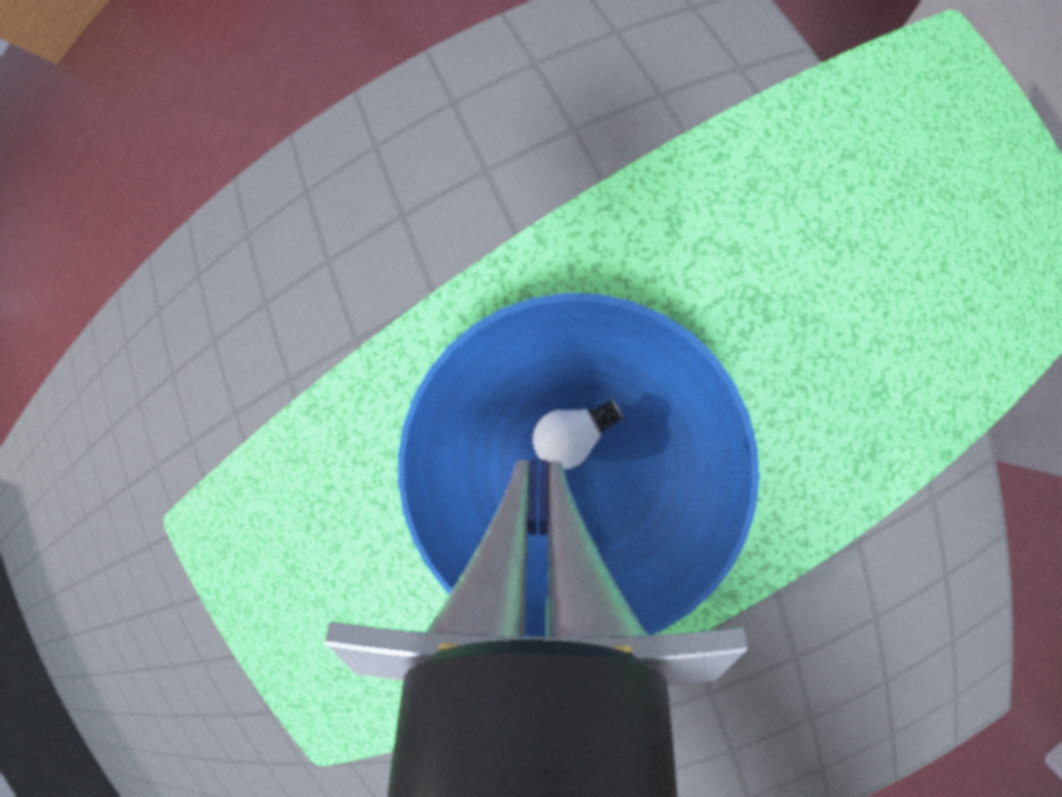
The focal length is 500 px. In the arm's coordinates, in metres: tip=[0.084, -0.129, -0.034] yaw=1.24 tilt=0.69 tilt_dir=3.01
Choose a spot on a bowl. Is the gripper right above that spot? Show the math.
Bowl: at (634, 480)
Spot straight below the gripper: (558, 446)
Gap right in the picture ≈ 0.031 m
Gap up in the picture ≈ -0.018 m
Picture right, in the arm's axes = (cos(yaw), sin(yaw)) = (cos(1.24), sin(1.24)) = (0.325, 0.946)
Picture up, in the arm's axes = (-sin(yaw), cos(yaw)) = (-0.946, 0.325)
Move = gap right · picture right + gap up · picture up = 0.031 · (0.325, 0.946) + (-0.018) · (-0.946, 0.325) = (0.027, 0.023) m
Target = tip + move = (0.084, -0.129) + (0.027, 0.023) = (0.111, -0.106) m
Length of the move = √(0.027² + 0.023²) = 0.035 m
Lined up (within 0.02 m)? 0.035 ≥ 0.02, so no
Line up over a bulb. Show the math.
Bulb: at (573, 432)
Spot straight below the gripper: (558, 446)
Gap right in the picture ≈ 0.006 m
Gap up in the picture ≈ 0.005 m
Picture right, in the arm's axes = (cos(yaw), sin(yaw)) = (cos(1.24), sin(1.24)) = (0.325, 0.946)
Picture up, in the arm's axes = (-sin(yaw), cos(yaw)) = (-0.946, 0.325)
Move = gap right · picture right + gap up · picture up = 0.006 · (0.325, 0.946) + 0.005 · (-0.946, 0.325) = (-0.003, 0.007) m
Target = tip + move = (0.084, -0.129) + (-0.003, 0.007) = (0.081, -0.122) m
Length of the move = √((-0.003)² + 0.007²) = 0.008 m
Lined up to begin with (within 0.02 m)? 0.008 < 0.02, so yes
